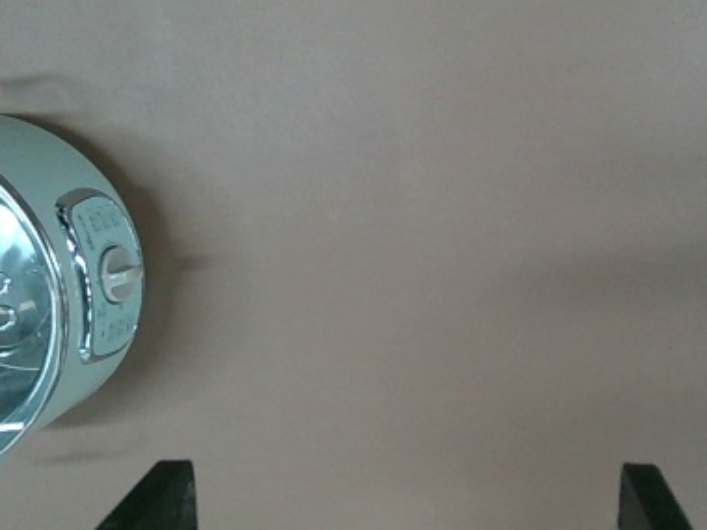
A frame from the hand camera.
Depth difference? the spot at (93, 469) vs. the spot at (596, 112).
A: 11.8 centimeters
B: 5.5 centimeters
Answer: A
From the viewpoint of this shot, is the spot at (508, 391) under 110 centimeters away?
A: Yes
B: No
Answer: A
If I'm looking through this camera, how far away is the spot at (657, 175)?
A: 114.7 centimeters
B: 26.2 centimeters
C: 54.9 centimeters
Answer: C
